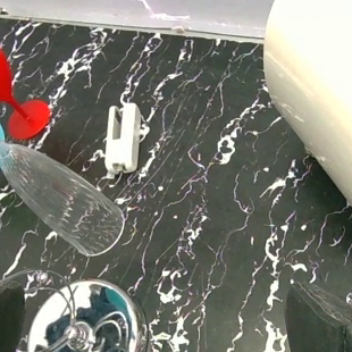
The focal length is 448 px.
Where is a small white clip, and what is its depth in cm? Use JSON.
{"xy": [123, 135], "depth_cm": 59.6}
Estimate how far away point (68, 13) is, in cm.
77.3
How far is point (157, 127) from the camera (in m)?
0.62
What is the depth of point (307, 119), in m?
0.39
